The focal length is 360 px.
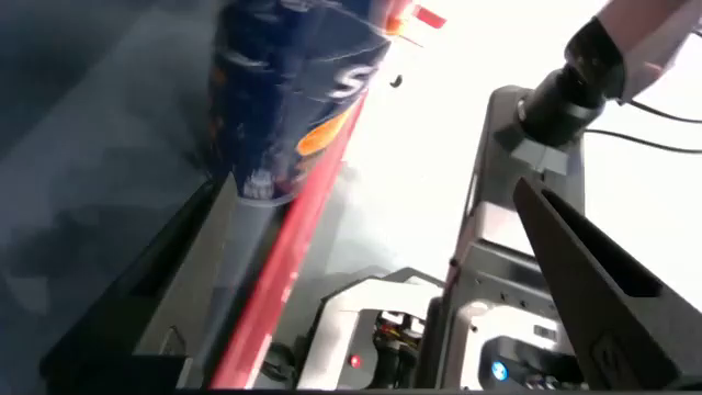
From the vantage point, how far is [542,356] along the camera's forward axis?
38.1 centimetres

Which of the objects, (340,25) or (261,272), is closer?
(340,25)

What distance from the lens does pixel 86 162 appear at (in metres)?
0.192

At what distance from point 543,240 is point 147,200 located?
0.188 m

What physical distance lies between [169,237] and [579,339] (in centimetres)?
11.3

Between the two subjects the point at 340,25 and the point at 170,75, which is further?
the point at 170,75

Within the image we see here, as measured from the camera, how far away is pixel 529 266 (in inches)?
16.43

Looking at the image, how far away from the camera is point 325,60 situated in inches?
4.67

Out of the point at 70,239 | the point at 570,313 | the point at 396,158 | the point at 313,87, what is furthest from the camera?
the point at 396,158

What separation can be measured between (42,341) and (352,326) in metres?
0.817

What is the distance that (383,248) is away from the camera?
49.70 inches

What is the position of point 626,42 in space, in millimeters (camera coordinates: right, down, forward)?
(267, -157, 344)

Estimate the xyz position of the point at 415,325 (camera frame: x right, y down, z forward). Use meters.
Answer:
(0.190, 0.348, 1.045)

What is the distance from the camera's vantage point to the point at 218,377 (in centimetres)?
17.7

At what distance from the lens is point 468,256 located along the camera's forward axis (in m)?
0.418

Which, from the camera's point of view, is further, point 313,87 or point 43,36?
point 43,36

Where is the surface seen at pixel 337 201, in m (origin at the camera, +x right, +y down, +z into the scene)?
(-0.042, -0.012, 1.258)

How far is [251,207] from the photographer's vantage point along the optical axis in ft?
0.693

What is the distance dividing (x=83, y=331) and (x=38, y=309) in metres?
0.134

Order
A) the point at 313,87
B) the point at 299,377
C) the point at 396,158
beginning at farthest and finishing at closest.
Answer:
the point at 396,158 > the point at 299,377 > the point at 313,87

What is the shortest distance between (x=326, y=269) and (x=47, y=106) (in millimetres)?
1009

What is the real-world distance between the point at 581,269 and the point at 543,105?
1.349 ft

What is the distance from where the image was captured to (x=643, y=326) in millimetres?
79
